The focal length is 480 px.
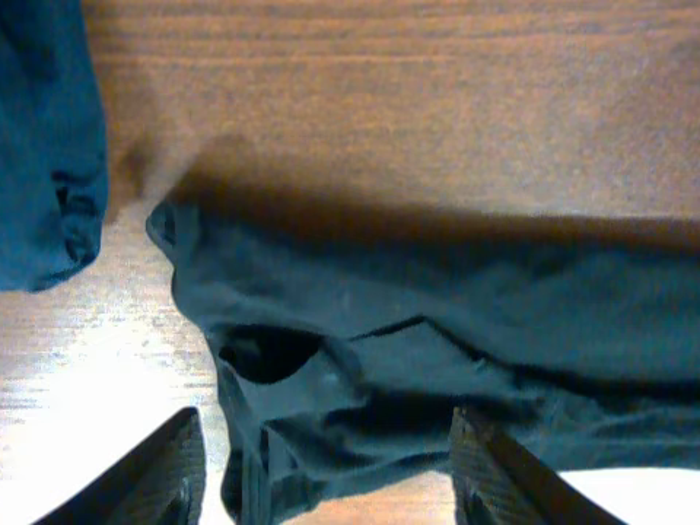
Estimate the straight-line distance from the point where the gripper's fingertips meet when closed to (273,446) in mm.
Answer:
134

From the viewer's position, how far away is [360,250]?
182 millimetres

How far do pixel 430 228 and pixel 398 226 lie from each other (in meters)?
0.01

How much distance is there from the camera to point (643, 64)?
0.17 meters

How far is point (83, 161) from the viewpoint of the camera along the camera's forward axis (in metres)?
0.17

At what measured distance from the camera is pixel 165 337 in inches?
8.82

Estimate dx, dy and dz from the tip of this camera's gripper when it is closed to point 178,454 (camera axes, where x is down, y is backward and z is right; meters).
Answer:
(-0.002, 0.017, -0.024)

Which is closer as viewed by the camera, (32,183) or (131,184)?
(32,183)

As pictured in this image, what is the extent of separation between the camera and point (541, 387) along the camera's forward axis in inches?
8.05

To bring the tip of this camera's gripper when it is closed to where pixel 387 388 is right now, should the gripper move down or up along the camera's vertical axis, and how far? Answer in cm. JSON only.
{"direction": "down", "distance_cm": 2.3}

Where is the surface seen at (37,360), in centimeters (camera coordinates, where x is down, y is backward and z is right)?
(5.0, -23.1, -15.8)

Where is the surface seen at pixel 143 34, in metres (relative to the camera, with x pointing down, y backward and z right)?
(-0.083, -0.169, -0.075)

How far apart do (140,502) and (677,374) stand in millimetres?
225

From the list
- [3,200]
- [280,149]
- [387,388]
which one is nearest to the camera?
[3,200]

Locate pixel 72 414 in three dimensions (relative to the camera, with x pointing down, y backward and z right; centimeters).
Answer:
(8.1, -24.5, -14.8)

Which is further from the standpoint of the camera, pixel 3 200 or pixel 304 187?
pixel 304 187

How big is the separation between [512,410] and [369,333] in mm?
75

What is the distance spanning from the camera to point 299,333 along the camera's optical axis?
0.648ft

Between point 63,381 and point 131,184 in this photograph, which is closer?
point 131,184

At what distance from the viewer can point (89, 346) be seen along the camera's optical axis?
0.23m

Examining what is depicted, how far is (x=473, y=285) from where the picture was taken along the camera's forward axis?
7.20 inches

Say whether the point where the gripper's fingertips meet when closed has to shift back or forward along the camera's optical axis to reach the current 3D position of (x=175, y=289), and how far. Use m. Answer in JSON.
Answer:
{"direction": "forward", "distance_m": 0.084}

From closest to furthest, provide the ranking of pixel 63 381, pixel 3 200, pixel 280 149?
pixel 3 200 < pixel 280 149 < pixel 63 381

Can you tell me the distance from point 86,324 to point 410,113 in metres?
0.18

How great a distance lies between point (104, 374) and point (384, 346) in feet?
0.47

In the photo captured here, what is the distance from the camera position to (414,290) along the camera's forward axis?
0.591 feet

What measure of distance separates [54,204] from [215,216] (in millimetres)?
56
